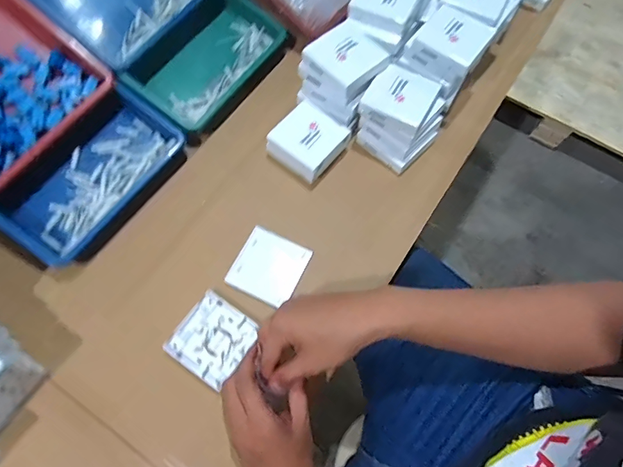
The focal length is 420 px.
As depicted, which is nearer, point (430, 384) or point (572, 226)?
point (430, 384)

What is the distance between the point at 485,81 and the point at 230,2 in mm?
433

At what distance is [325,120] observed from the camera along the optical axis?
1.965ft

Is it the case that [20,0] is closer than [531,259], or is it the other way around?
[20,0]

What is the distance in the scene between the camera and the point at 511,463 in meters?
0.343

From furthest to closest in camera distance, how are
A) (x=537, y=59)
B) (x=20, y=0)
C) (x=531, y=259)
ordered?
(x=537, y=59) → (x=531, y=259) → (x=20, y=0)

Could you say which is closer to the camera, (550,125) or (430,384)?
(430,384)

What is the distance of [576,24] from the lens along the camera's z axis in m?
1.646

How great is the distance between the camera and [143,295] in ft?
1.908

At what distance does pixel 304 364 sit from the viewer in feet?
1.346

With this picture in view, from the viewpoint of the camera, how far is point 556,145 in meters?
1.511

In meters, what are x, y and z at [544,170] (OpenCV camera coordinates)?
(0.822, -0.220, 1.497)

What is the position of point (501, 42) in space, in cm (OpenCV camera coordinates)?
(32.6, -32.7, 73.1)

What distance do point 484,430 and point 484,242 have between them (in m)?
1.063

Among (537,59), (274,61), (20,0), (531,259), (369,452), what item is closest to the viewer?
(369,452)

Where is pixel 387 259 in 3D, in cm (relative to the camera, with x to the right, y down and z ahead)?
(10.6, 3.6, 59.1)

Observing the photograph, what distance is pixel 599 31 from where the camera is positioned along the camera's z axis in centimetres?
164.9

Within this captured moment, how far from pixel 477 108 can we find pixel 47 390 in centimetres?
72.5

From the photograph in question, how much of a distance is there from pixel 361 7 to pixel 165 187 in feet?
1.258

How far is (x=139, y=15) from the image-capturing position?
625 millimetres

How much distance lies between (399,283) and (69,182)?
1.546ft

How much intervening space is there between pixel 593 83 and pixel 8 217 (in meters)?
1.788

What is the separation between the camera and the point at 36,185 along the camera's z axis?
55.9cm
